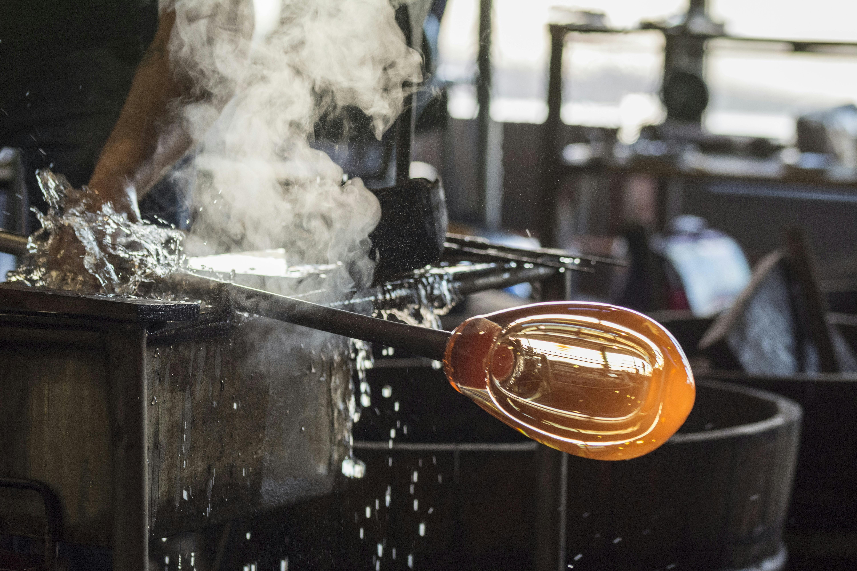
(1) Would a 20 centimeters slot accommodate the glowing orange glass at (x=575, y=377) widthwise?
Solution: yes
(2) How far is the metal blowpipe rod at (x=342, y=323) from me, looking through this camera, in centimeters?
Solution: around 116.0 centimeters
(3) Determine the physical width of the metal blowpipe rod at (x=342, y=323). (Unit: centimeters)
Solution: around 2.3 centimeters
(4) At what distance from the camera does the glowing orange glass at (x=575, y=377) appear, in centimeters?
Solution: around 105.9 centimeters
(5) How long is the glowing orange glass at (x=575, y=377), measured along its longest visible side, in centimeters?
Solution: around 22.4 centimeters
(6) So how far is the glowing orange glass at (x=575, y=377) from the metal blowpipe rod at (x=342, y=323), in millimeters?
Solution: around 241 millimeters
